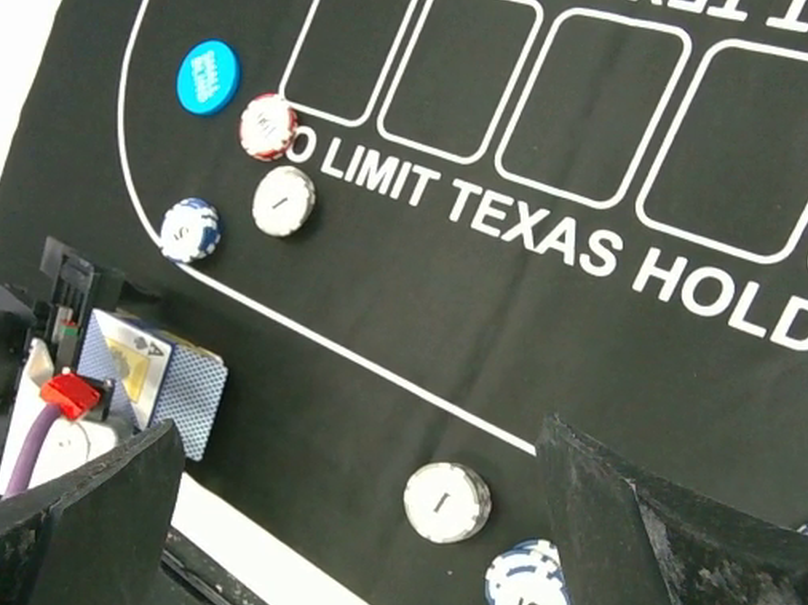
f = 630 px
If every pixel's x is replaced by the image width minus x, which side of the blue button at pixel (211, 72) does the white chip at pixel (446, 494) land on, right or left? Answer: left
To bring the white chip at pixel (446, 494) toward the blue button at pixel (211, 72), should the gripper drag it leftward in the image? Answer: yes
